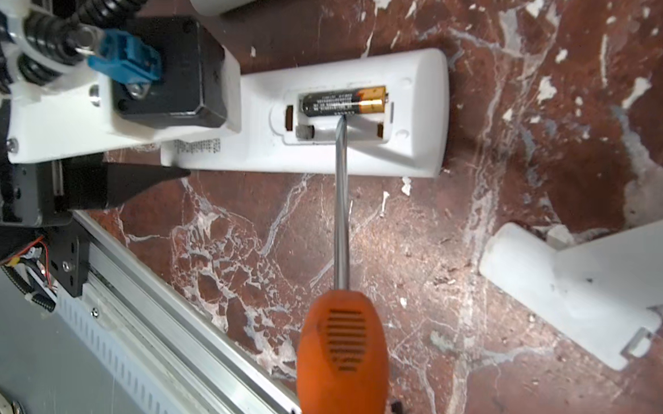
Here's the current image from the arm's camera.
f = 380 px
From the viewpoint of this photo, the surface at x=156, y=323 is 12.8 in away.
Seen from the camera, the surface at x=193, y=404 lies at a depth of 11.9 in.
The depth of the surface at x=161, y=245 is 12.0 in.
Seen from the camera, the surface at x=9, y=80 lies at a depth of 5.4 in.
